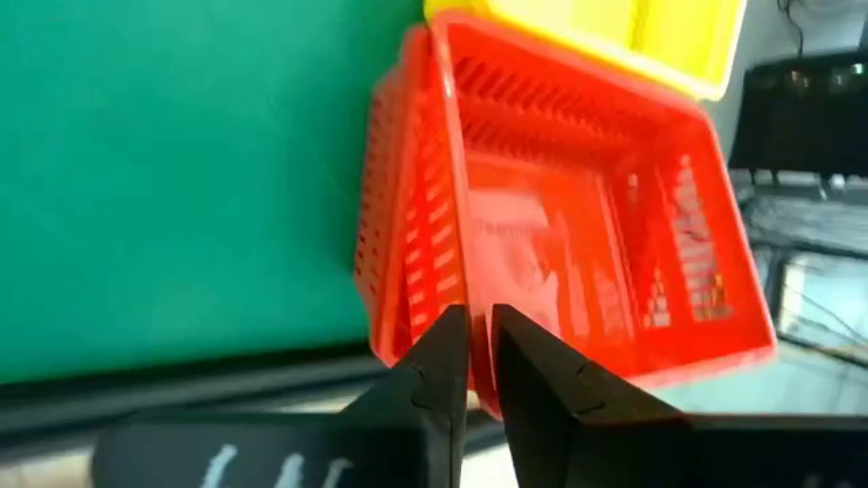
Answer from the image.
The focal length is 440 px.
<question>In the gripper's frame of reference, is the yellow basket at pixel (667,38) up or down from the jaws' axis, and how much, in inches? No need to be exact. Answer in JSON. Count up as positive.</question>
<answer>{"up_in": 3}</answer>
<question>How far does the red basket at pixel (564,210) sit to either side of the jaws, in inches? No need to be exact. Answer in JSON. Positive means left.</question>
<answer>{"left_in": -2}</answer>
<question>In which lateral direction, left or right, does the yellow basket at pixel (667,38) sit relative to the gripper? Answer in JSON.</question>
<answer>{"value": "right"}</answer>
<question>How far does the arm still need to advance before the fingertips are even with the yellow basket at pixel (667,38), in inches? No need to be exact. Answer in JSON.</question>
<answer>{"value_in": 6}</answer>
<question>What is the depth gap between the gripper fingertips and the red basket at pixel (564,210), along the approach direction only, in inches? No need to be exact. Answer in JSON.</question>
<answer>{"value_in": 4}</answer>
